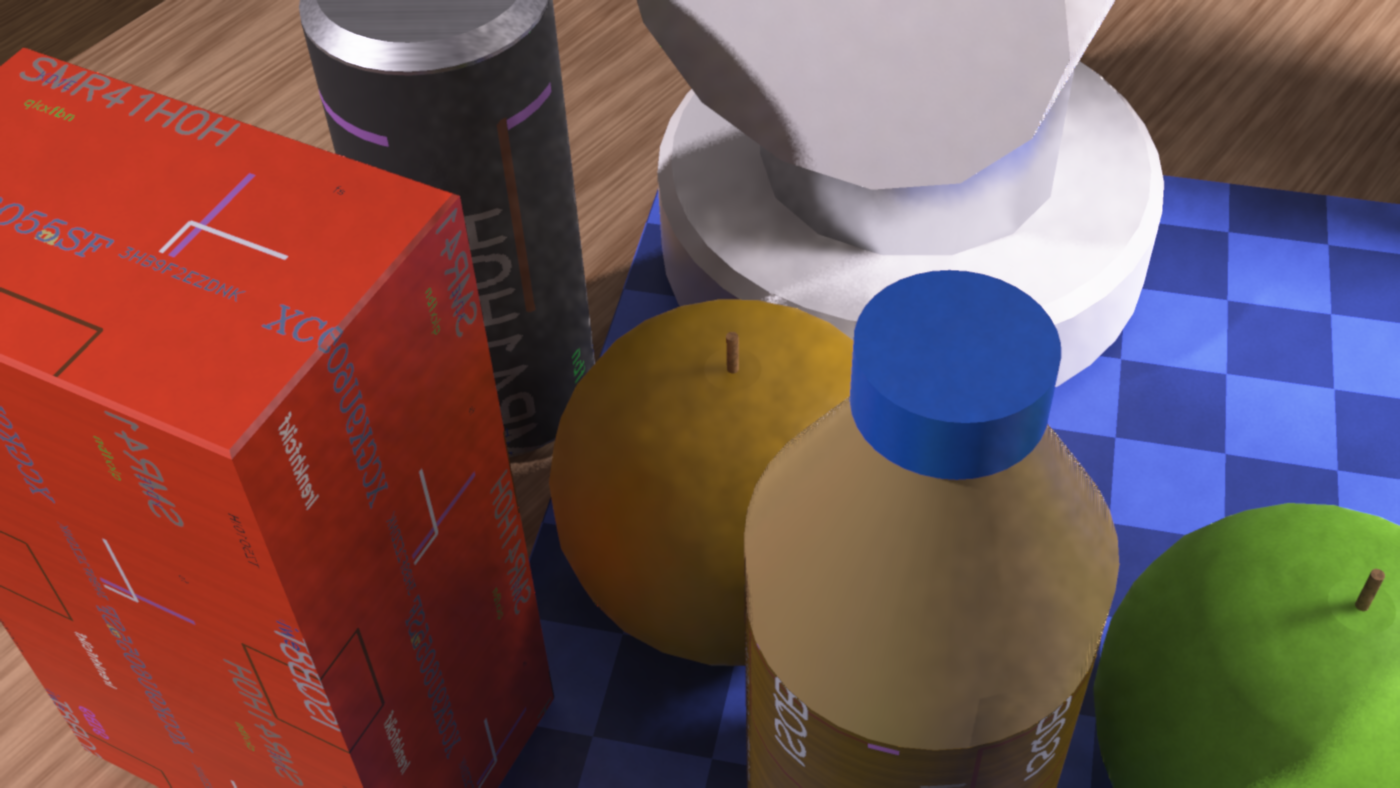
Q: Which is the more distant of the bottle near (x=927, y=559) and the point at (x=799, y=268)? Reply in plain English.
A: Measured from the camera, the farther of the bottle near (x=927, y=559) and the point at (x=799, y=268) is the point at (x=799, y=268).
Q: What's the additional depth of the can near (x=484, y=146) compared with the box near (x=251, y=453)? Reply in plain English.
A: Along the optical axis, the can near (x=484, y=146) is offset behind the box near (x=251, y=453) by 11.5 centimetres.
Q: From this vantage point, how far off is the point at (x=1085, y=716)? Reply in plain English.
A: The distance between the camera and the point at (x=1085, y=716) comes out to 37.2 centimetres.
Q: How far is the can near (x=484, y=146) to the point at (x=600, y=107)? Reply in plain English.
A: Between the can near (x=484, y=146) and the point at (x=600, y=107), the distance is 18.0 centimetres.
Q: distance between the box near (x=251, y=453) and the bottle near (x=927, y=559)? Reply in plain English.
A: As the crow flies, the box near (x=251, y=453) to the bottle near (x=927, y=559) is 10.0 centimetres.
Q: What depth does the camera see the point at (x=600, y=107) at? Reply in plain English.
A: From the lens, the point at (x=600, y=107) is about 51.9 centimetres away.
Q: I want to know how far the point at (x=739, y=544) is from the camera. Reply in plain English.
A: The camera is separated from the point at (x=739, y=544) by 33.0 centimetres.
